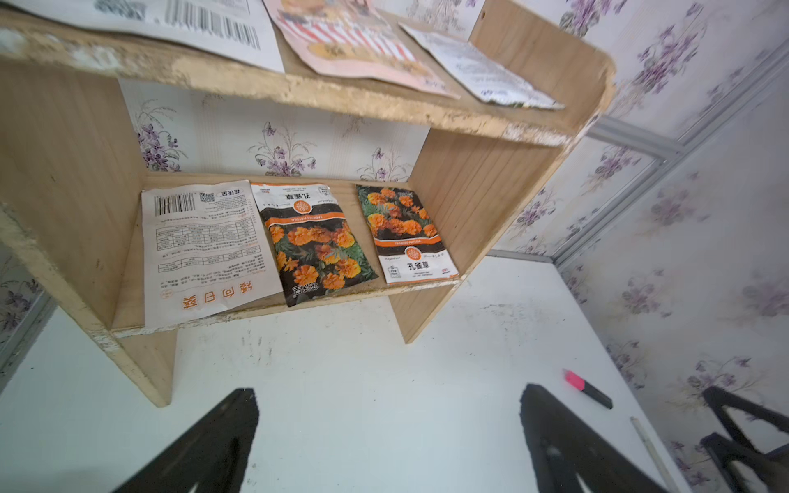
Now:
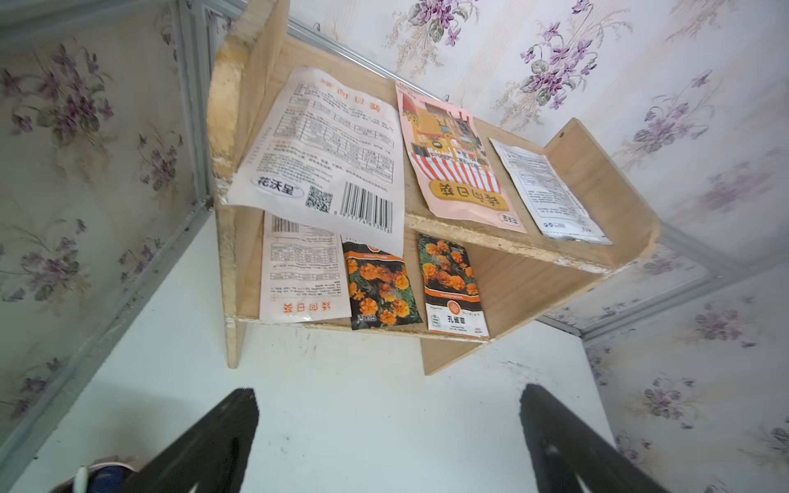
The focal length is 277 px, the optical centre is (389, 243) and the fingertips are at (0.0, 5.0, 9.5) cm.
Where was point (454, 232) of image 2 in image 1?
[356, 100]
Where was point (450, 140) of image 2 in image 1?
[339, 11]
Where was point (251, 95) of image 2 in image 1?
out of view
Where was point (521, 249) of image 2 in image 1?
[458, 118]
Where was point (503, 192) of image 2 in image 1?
[422, 63]
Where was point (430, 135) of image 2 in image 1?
[309, 8]
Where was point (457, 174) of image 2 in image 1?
[351, 39]
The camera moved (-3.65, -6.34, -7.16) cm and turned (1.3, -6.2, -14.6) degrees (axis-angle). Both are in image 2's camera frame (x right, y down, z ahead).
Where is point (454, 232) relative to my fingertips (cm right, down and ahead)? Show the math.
Same point in image 1: (356, 100)
Lens distortion: small
Without the rotation = (356, 100) rotated by (-1.3, 6.2, 14.6) degrees = (422, 108)
Parallax in y = 108 - 232 = -124 px
Pixels from centre = 108 - 243 = -135 px
Depth = (focal length × move down - pixels from centre × move ahead) / parallax = (277 × (-6.34) - (-135) × (-7.16)) / (-124) = (-1756.18 - 966.6) / (-124) = -2722.78 / (-124) = 22.0 cm
Right of the camera = (x - centre x) × depth / focal length = (454 - 389) × 22.0 / 277 = 5.2 cm
Down from the camera = (y - centre y) × depth / focal length = (232 - 243) × 22.0 / 277 = -0.9 cm
Offset = (right, down, depth) - fingertips = (5.2, -0.9, 22.0) - (0.0, 5.0, 9.5) = (5.2, -5.9, 12.5) cm
If I closed now, would that point be between the fingertips? no
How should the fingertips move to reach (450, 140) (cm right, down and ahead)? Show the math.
Same point in image 1: (339, 11)
Lens distortion: small
Without the rotation = (339, 11) rotated by (-1.3, 6.2, 14.6) degrees = (428, 21)
Parallax in y = 21 - 140 = -119 px
Pixels from centre = 21 - 243 = -222 px
Depth = (focal length × move down - pixels from centre × move ahead) / parallax = (277 × (-6.34) - (-222) × (-7.16)) / (-119) = (-1756.18 - 1589.52) / (-119) = -3345.7 / (-119) = 28.1 cm
Right of the camera ≈ 6.2 cm
Down from the camera ≈ -9.8 cm
Offset = (right, down, depth) - fingertips = (6.2, -9.8, 28.1) - (0.0, 5.0, 9.5) = (6.2, -14.8, 18.6) cm
If I closed now, would that point be between the fingertips? no
